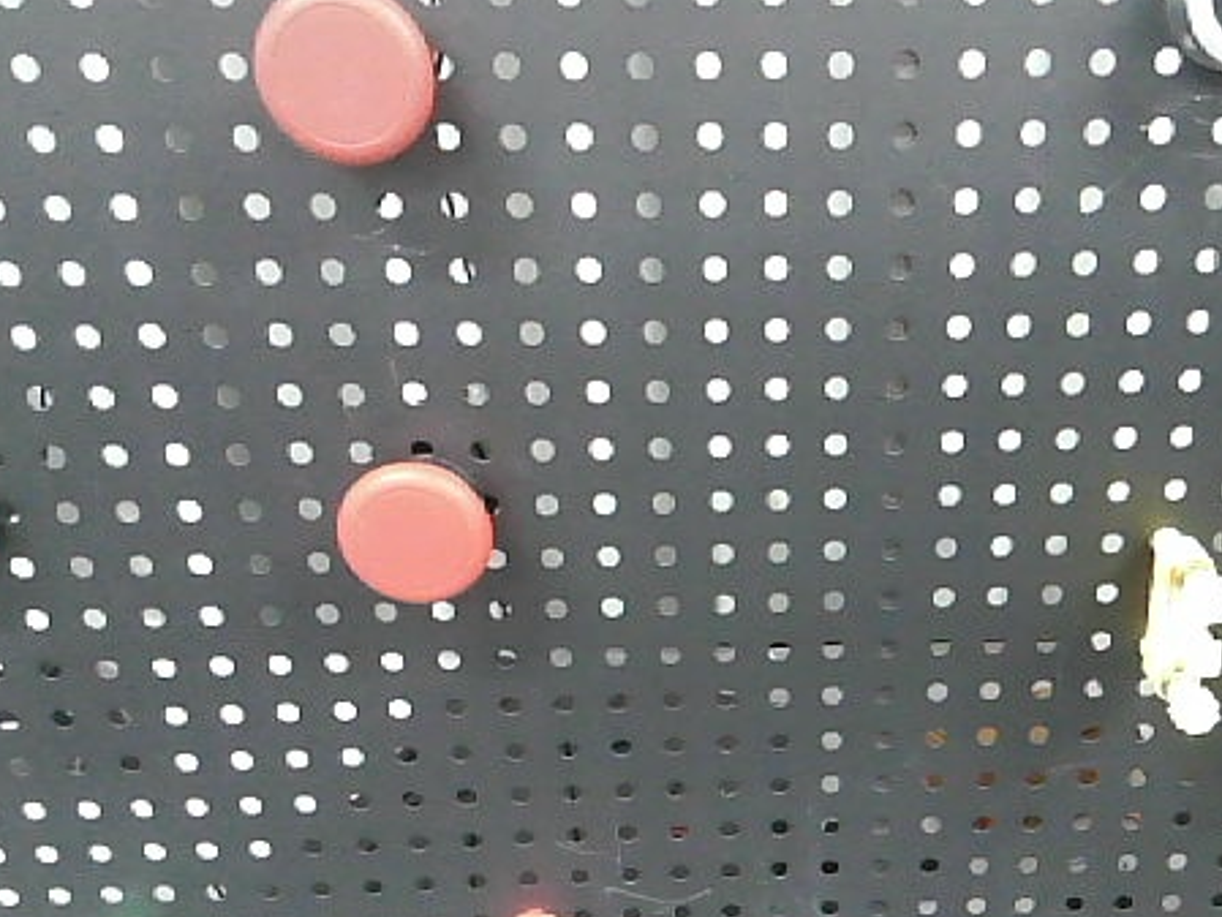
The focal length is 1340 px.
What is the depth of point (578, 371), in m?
0.35
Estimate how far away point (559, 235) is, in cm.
33.6
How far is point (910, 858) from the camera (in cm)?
42.4
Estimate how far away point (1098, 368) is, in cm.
35.7
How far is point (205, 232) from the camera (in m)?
0.33
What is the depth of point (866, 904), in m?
0.43
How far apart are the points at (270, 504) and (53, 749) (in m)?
0.11
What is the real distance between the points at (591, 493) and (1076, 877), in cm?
19.7
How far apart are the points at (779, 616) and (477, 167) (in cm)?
14.4
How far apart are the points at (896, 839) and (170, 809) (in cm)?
22.2
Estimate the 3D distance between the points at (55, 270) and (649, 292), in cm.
14.6
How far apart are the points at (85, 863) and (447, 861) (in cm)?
11.0
